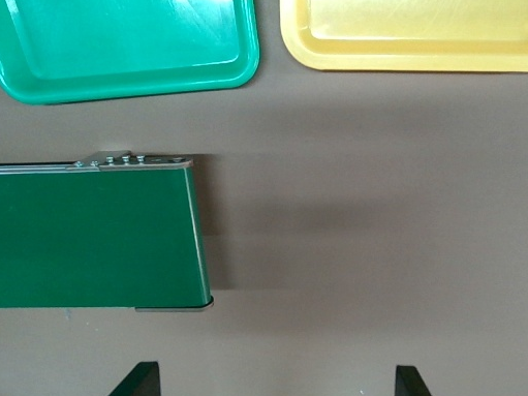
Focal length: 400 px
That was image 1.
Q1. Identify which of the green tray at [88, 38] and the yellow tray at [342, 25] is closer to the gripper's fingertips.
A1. The yellow tray

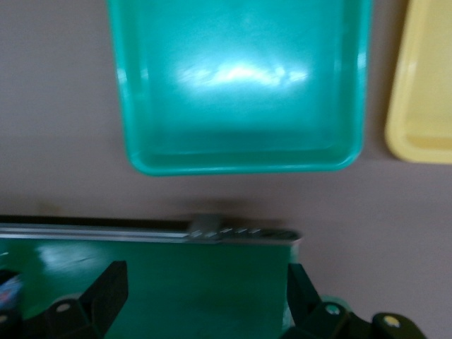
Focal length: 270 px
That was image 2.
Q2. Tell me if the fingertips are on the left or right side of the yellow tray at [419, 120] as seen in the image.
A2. Left

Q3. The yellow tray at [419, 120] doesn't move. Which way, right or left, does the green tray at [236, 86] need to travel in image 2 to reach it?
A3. Right

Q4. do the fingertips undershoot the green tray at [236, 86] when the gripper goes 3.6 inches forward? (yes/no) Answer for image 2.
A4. Yes

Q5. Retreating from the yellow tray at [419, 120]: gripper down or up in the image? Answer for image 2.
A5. Down

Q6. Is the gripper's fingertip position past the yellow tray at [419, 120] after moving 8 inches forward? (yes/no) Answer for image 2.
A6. Yes

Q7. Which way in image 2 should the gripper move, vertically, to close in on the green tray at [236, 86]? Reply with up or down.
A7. Up

